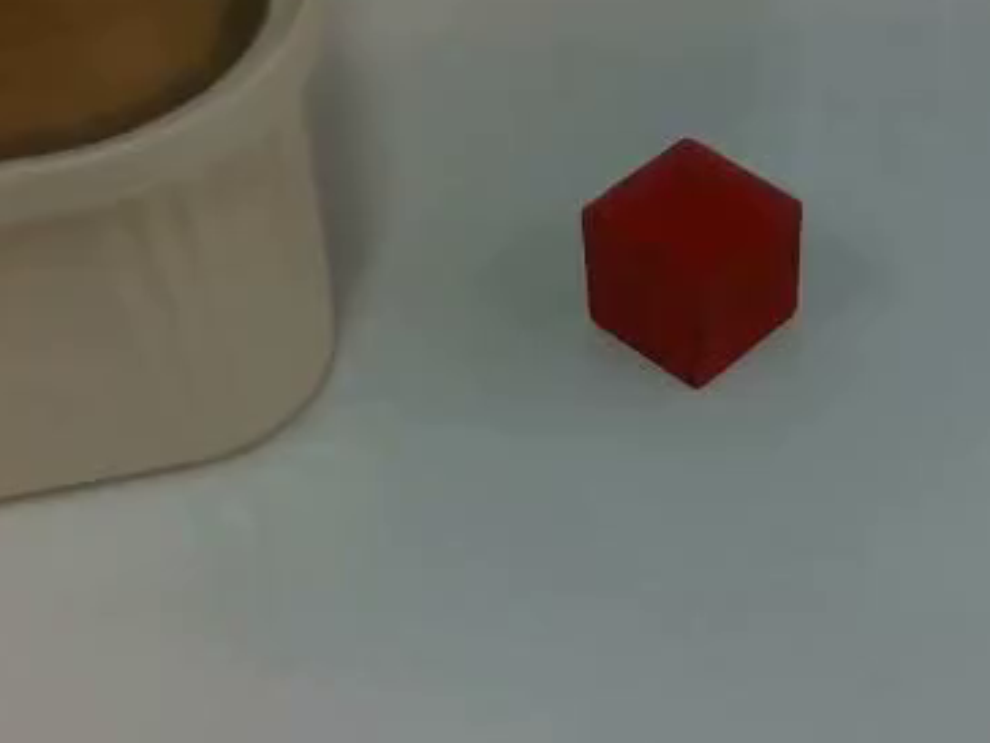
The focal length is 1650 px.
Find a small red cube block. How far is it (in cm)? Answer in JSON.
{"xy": [692, 259], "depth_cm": 49.6}
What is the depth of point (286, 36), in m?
0.434
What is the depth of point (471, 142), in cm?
61.8
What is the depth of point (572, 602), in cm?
47.6
